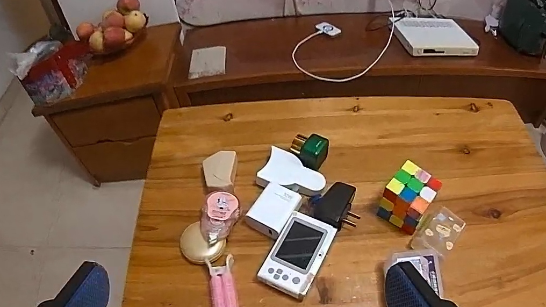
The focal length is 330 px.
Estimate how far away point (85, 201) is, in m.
1.273
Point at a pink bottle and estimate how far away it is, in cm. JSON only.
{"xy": [219, 214], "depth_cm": 37.7}
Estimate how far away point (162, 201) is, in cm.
43.4
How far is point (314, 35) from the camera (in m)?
1.150
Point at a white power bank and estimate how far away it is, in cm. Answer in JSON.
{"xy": [273, 212], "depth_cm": 37.4}
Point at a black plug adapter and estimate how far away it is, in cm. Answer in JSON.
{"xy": [337, 204], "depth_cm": 37.4}
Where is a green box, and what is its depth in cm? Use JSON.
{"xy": [311, 151], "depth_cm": 40.9}
